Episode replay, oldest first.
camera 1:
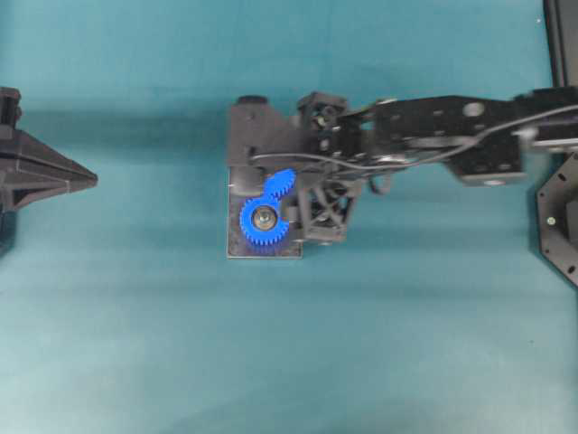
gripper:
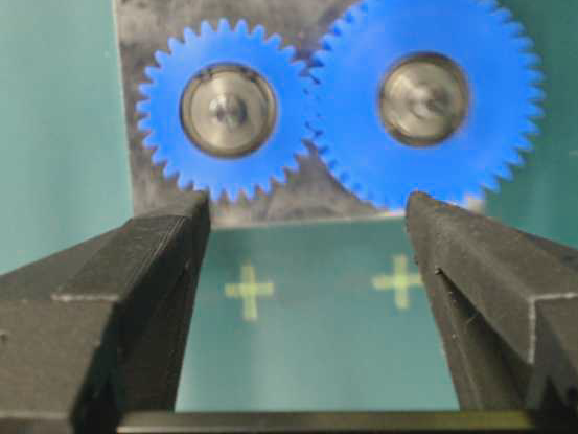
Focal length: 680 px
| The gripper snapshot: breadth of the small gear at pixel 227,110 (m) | 0.059 |
